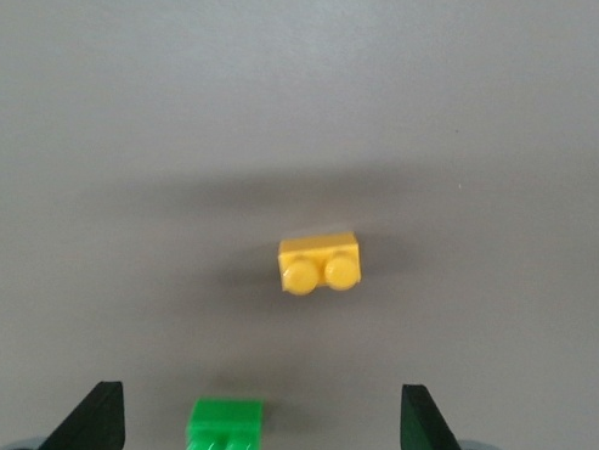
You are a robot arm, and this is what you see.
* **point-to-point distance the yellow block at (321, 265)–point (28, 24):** 11.5 in
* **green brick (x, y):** (226, 431)
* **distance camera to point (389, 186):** 15.6 in
